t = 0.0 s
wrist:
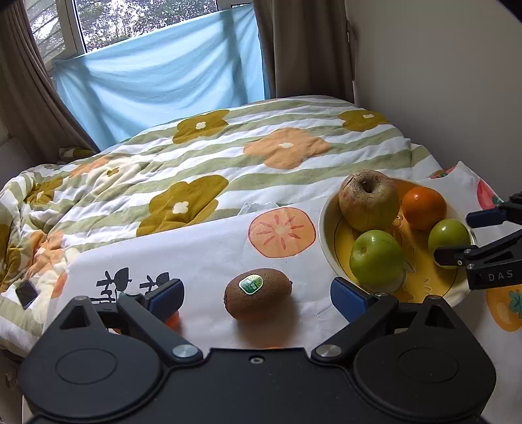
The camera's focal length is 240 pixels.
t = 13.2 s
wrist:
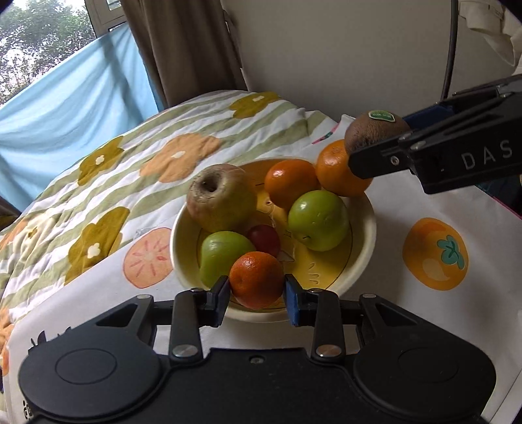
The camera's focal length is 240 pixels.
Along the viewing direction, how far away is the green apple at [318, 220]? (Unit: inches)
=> 7.8
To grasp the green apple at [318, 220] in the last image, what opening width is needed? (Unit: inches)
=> 2.1
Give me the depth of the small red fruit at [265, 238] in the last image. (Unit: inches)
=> 8.8
